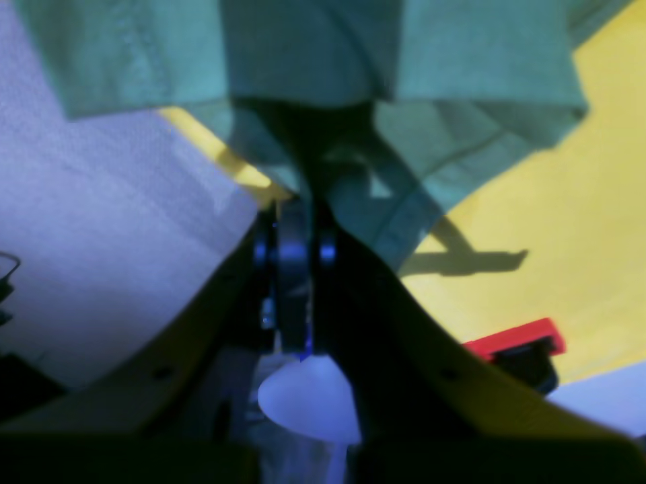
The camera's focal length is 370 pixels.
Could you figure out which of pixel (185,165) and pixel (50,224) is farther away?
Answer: Pixel (50,224).
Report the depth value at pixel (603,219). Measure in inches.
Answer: Approximately 6.1 in.
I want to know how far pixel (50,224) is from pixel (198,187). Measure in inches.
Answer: Approximately 2.8 in.
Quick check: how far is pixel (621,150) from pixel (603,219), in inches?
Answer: Approximately 1.3 in.
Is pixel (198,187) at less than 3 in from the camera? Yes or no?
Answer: No.
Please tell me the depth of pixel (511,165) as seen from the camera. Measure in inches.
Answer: Approximately 5.1 in.
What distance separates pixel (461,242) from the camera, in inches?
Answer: Approximately 6.3 in.
